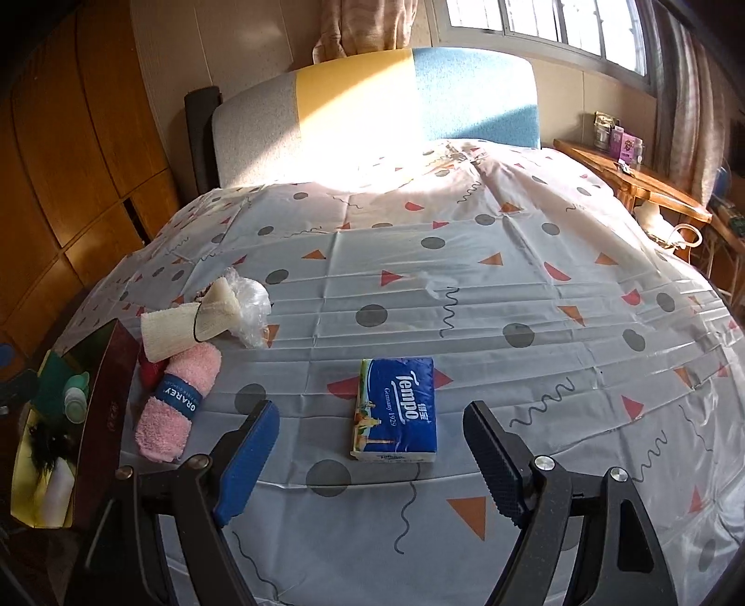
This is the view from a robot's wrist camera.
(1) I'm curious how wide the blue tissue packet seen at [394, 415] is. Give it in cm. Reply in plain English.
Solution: It's about 5.2 cm across.
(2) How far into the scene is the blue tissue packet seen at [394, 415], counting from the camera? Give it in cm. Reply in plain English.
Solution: Approximately 17.8 cm.
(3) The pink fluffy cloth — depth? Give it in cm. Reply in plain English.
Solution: 17.3 cm or so.
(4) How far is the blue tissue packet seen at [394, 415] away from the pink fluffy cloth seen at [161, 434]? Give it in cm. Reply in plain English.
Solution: Approximately 18.6 cm.
